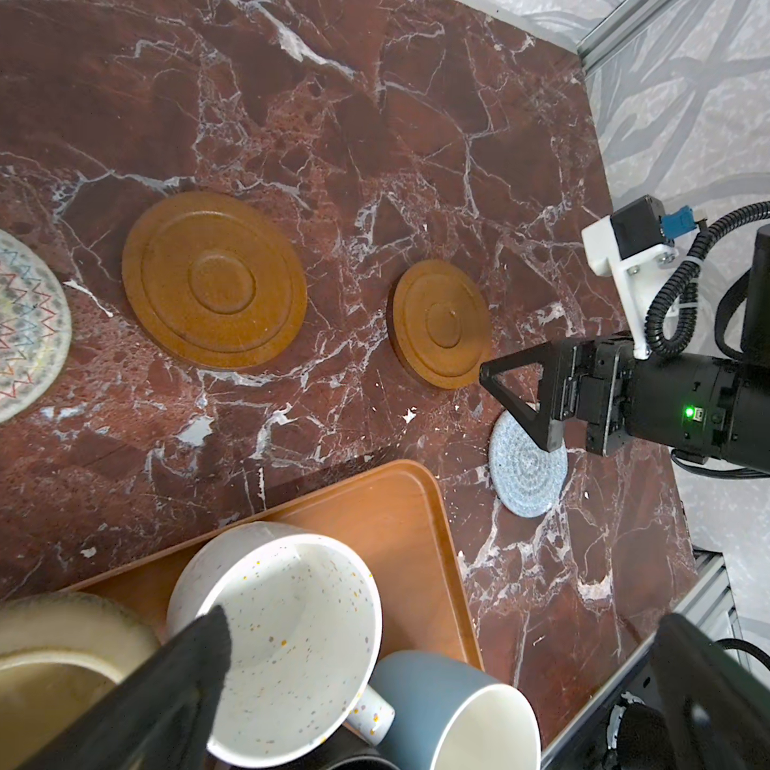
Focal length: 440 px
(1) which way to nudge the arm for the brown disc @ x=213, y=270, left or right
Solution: left
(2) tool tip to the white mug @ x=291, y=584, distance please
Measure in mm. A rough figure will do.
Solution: 222 mm
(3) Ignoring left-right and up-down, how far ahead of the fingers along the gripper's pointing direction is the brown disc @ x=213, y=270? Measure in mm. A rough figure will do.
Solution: 229 mm
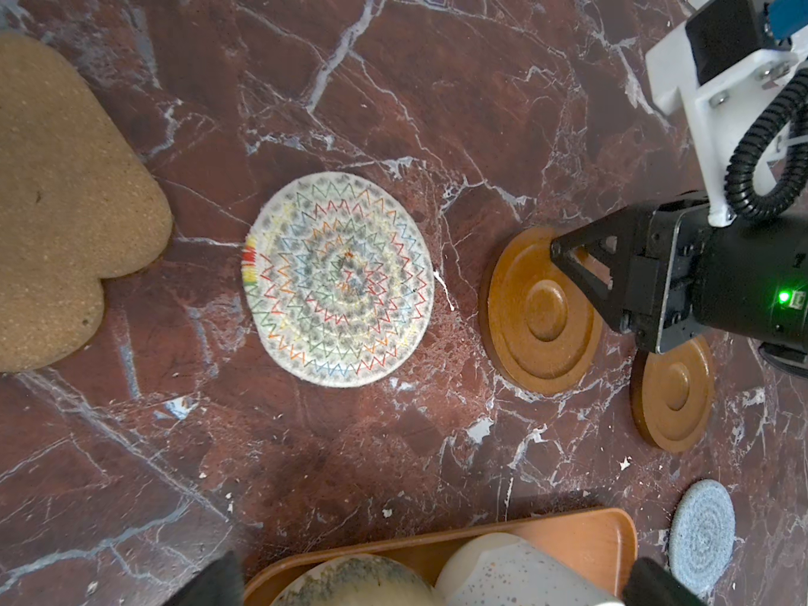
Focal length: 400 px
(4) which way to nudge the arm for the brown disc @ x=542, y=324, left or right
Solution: right
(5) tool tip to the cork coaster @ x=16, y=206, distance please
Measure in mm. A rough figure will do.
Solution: 200 mm
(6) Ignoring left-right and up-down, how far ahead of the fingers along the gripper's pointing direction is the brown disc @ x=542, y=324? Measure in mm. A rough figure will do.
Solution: 200 mm
